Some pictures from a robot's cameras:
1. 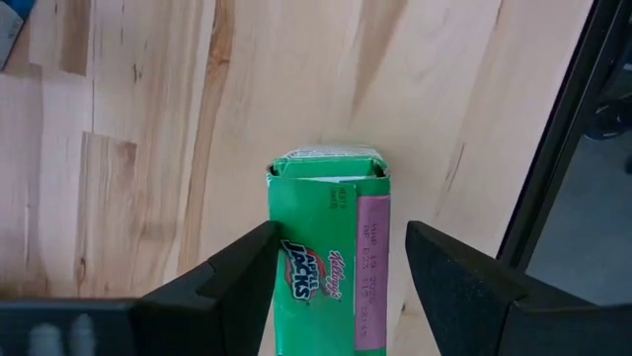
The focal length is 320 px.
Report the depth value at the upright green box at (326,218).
10.1 cm
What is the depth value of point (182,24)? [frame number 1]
21.7 cm
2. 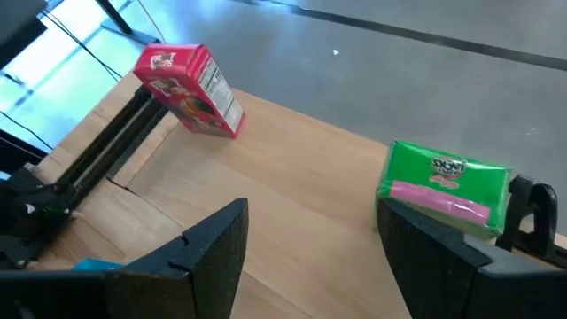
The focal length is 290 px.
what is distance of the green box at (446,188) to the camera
17.2 cm
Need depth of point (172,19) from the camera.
238.4 cm
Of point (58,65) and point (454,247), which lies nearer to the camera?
point (454,247)
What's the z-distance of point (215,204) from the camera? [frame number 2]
34.0 cm
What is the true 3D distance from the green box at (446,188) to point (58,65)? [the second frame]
313.2 cm
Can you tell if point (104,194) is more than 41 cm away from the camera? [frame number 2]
yep
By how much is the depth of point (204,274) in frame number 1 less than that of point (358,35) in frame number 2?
176.5 cm
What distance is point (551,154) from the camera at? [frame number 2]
125.3 cm
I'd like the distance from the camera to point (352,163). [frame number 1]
10.3 cm
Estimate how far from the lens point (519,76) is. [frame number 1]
20.3 cm
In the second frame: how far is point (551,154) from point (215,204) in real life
154.3 cm
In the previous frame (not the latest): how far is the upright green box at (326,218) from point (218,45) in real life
17.1 cm
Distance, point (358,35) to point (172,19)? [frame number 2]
157.0 cm
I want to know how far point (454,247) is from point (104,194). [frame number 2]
65.0 cm
